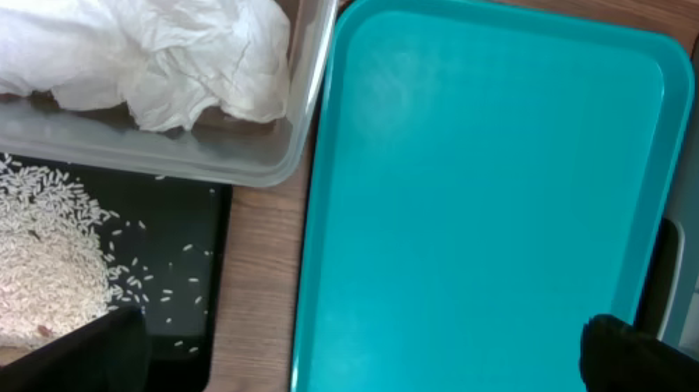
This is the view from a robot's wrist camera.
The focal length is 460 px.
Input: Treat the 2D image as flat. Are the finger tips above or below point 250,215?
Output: below
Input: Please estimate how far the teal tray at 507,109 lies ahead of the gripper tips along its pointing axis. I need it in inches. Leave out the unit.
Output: 10.6
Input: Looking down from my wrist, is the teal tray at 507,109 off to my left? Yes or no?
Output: no
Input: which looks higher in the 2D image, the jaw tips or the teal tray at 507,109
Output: the teal tray at 507,109
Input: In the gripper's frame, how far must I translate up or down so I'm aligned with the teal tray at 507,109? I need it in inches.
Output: 1.6 down
